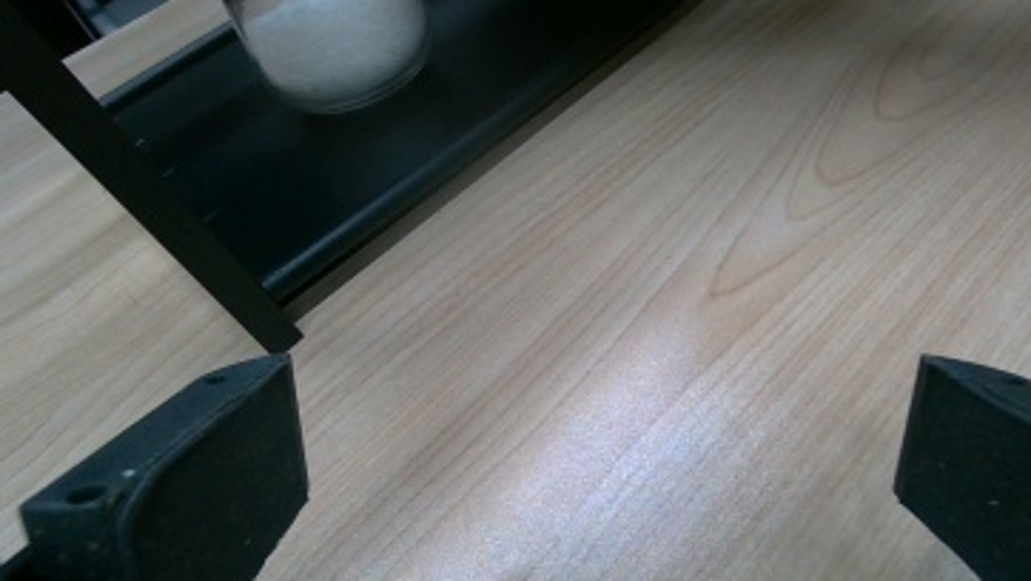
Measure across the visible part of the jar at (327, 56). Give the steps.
Actual span ~ 5.6 cm
Edge pixels: (254, 56), (422, 56)
Span in pixels = 422 - 254 = 168 px
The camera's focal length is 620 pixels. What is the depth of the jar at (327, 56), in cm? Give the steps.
Depth = focal length * actual span / span in pixels = 620 * 5.6 / 168 = 20.7 cm
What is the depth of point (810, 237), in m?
0.148
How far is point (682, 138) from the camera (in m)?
0.184
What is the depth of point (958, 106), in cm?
16.2
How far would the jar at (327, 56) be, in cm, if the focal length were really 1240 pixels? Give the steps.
Depth = focal length * actual span / span in pixels = 1240 * 5.6 / 168 = 41.3 cm
